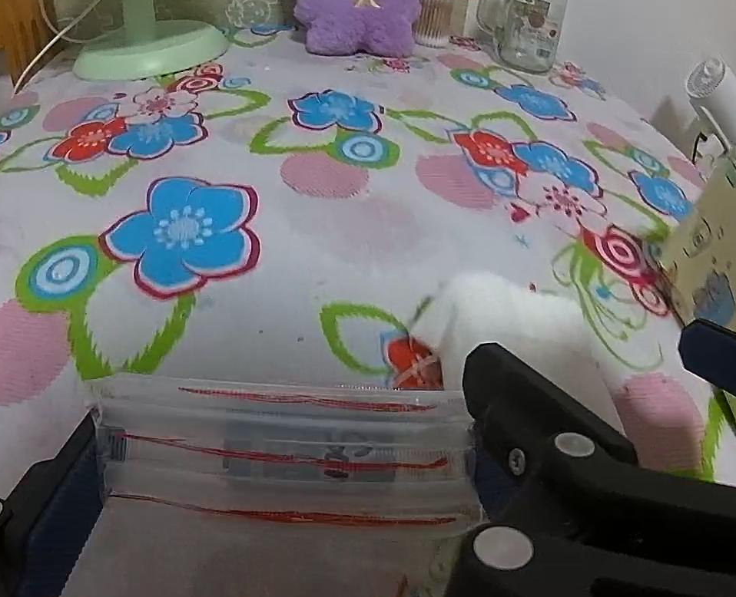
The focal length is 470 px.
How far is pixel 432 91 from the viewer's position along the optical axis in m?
0.40

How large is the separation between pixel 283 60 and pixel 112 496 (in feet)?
1.45

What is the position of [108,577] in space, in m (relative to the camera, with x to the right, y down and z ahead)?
(-0.077, 0.090, 0.114)

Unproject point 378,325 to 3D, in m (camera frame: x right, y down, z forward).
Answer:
(0.005, 0.012, 0.203)

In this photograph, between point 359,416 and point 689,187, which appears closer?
point 359,416

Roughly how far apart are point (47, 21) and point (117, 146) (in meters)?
0.34

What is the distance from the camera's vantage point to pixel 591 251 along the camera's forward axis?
26.2cm

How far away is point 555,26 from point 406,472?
0.55 metres

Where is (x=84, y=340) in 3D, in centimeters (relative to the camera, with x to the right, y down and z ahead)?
(-11.9, 1.9, 17.4)

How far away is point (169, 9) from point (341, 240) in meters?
0.48

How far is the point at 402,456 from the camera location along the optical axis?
10.4 cm

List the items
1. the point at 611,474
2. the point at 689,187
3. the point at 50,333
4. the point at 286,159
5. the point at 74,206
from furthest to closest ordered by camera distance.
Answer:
the point at 689,187 > the point at 286,159 > the point at 74,206 > the point at 50,333 > the point at 611,474

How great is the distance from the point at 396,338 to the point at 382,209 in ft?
0.30

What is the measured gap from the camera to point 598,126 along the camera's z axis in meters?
0.41

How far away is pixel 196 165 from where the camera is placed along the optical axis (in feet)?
0.90

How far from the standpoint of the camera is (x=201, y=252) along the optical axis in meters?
0.22

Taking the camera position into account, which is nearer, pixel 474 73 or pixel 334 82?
pixel 334 82

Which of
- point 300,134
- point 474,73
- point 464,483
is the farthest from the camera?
point 474,73

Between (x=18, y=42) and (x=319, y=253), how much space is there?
0.53 meters

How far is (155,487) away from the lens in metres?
0.10

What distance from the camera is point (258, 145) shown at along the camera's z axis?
299mm

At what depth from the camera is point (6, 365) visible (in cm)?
15.7

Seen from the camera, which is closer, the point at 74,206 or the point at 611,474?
the point at 611,474
